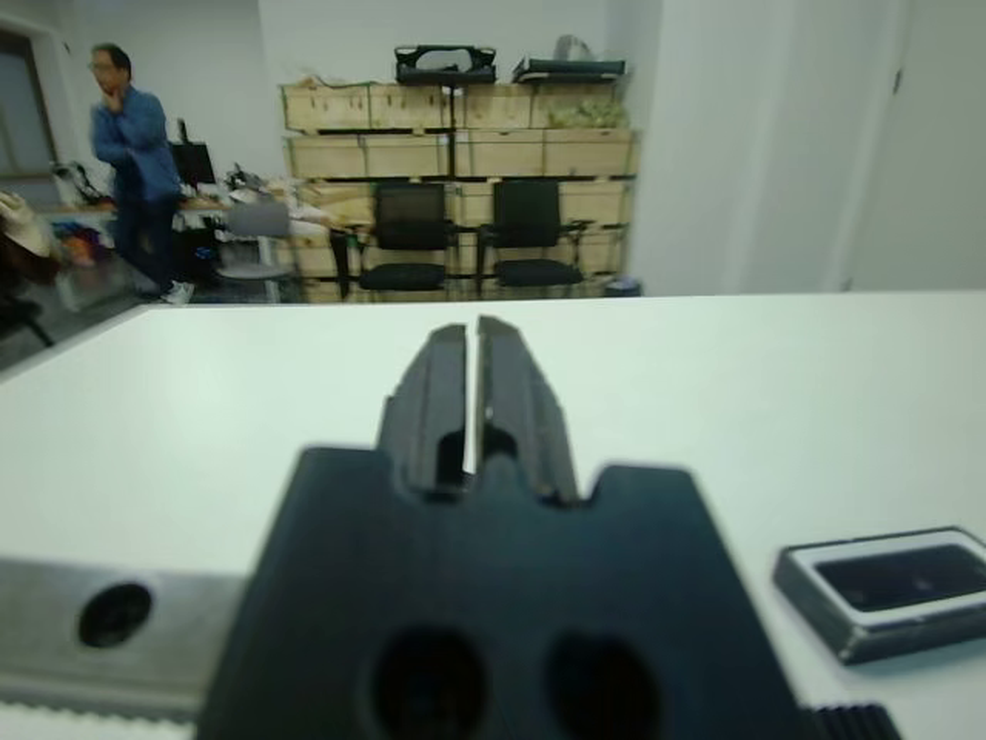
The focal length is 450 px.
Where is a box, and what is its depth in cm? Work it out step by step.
Pixel: (576, 153)
Opposite edges: (546, 153), (630, 153)
Size in pixels = 630 - 546 = 84 px
Actual size ≈ 49.5 cm
Distance from the camera = focal length * actual size / size in pixels = 450 * 49.5 / 84 = 265.2 cm
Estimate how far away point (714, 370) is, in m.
0.46
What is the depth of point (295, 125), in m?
2.66
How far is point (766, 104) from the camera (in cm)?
237.5
